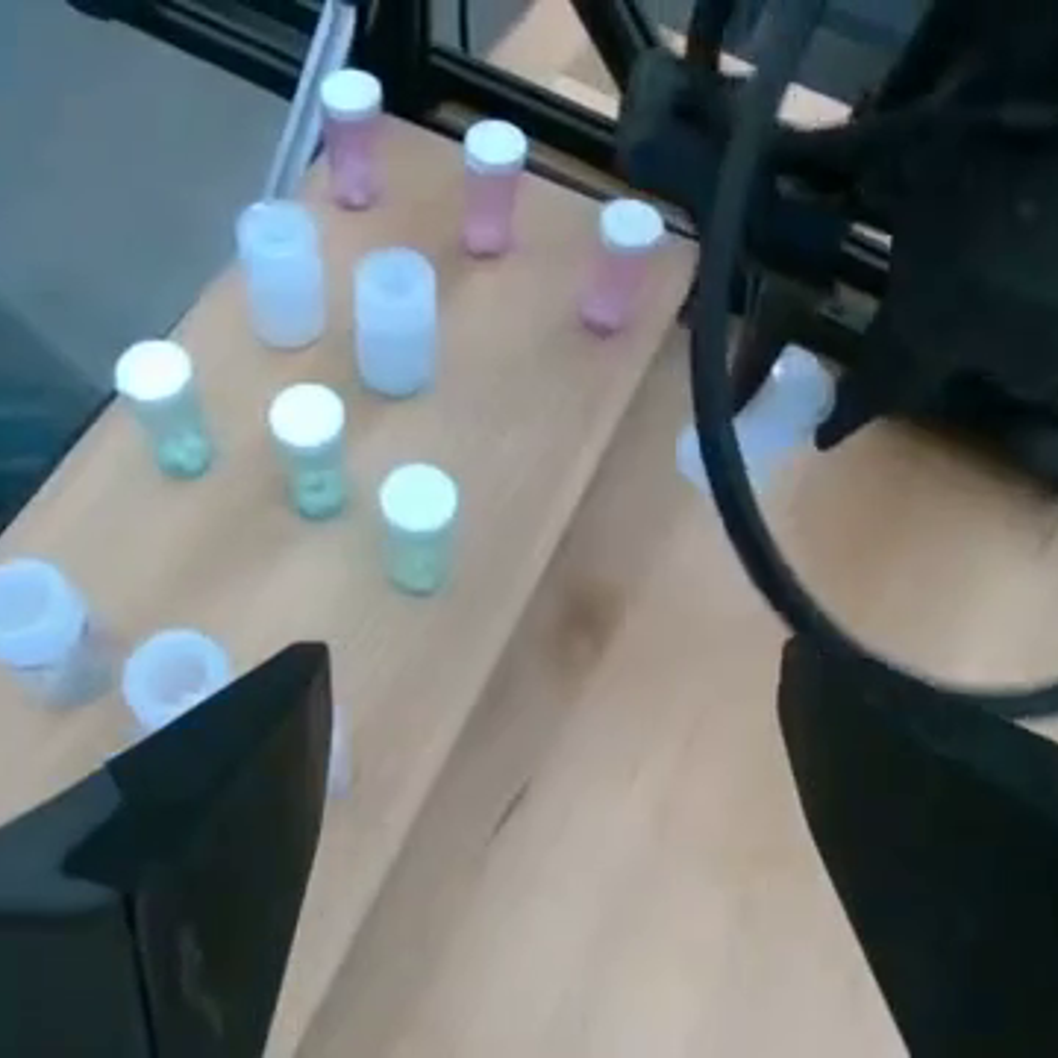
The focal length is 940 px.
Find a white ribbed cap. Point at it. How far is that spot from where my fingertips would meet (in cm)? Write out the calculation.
Where the fingertips would meet: at (589, 687), depth: about 10.9 cm
White ribbed cap: at (151, 365), depth: about 34.7 cm
Ahead = object depth - fingertip depth = 34.7 - 10.9 = 23.8 cm
Right of the fingertips: about -13.9 cm
Down from the fingertips: about -7.8 cm
Total distance = sqrt(ahead^2 + right^2 + down^2) = sqrt(23.8^2 + (-13.9)^2 + (-7.8)^2) = 28.6 cm
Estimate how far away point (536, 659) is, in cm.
41.9
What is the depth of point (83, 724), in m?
0.348
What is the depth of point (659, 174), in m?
0.249
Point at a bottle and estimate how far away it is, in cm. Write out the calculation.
Pixel: (274, 233)
Edges: (271, 200), (293, 348)
Span in pixels = sqrt((293 - 271)^2 + (348 - 200)^2) = 150 px
Physical span: about 6.6 cm
Distance = focal length * physical span / span in pixels = 940 * 6.6 / 150 = 41.4 cm
